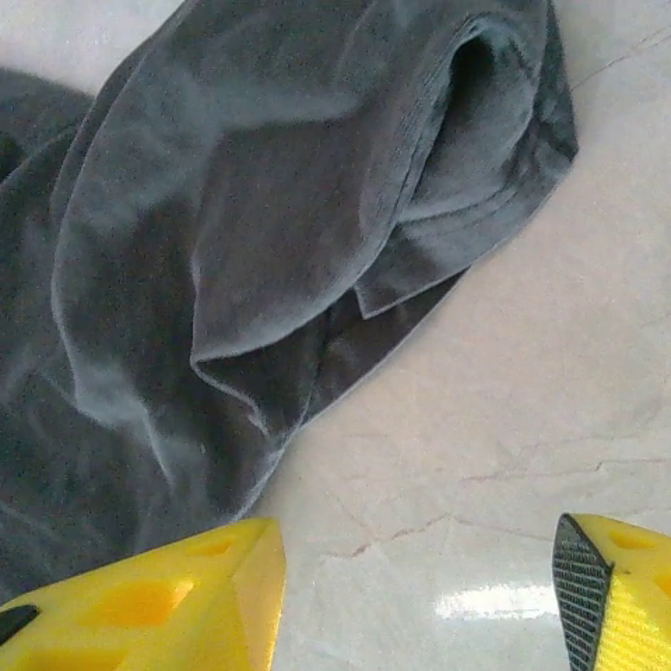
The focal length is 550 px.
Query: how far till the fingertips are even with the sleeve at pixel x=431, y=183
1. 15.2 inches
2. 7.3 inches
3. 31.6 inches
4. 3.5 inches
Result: 4
